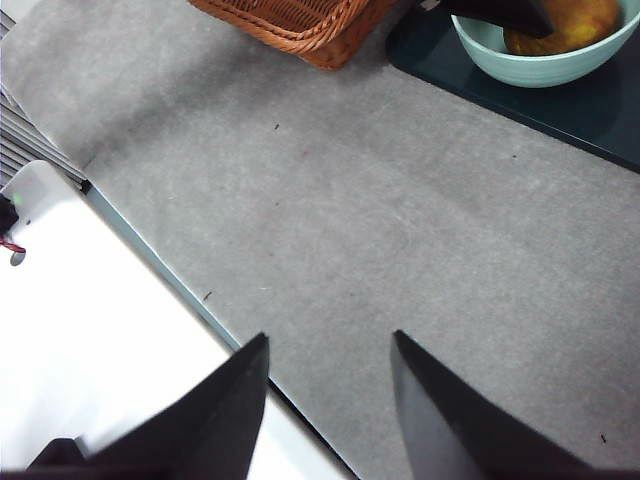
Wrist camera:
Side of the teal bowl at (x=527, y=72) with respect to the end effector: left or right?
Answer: right
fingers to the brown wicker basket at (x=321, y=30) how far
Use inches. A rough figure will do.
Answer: ~11 in
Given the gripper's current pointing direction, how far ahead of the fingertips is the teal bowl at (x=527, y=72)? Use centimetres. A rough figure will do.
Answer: ~20 cm
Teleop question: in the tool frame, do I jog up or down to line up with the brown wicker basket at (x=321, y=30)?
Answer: up
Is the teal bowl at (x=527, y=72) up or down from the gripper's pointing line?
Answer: up
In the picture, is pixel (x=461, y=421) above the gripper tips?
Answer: no
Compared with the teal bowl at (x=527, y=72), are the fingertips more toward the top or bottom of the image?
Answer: bottom
